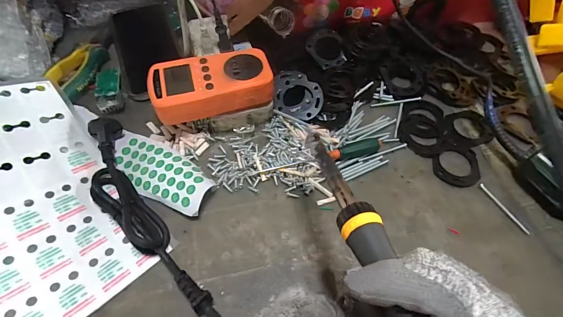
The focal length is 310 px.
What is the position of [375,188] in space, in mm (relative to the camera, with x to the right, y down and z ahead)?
(102, 33, 337)

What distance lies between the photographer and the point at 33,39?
15.44 inches

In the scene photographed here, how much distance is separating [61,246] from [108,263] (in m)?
0.045

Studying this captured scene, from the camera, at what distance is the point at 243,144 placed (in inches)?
14.22

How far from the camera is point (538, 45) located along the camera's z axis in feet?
1.469

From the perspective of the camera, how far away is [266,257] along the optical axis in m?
0.296

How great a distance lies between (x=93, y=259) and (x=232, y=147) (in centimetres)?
17.3

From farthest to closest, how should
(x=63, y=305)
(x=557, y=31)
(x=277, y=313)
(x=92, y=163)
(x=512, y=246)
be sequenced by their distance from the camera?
(x=557, y=31), (x=92, y=163), (x=512, y=246), (x=63, y=305), (x=277, y=313)

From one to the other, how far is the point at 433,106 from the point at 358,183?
6.12 inches

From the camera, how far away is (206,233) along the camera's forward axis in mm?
307

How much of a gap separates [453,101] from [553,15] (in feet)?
0.699

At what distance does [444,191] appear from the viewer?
13.05 inches

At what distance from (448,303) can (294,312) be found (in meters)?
0.071

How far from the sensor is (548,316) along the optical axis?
0.900 ft

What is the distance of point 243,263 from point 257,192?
7.5 centimetres

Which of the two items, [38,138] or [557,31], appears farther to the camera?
[557,31]

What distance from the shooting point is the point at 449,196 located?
1.078 feet

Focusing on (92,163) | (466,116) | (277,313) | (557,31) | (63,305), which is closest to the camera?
(277,313)

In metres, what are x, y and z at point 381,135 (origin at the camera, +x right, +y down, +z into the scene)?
(0.121, -0.028, 0.375)

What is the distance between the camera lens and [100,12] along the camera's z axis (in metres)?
0.459

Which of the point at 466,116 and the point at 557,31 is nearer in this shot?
the point at 466,116

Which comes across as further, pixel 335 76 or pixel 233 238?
pixel 335 76

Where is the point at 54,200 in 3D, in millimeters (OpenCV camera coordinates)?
(-221, 41, 304)
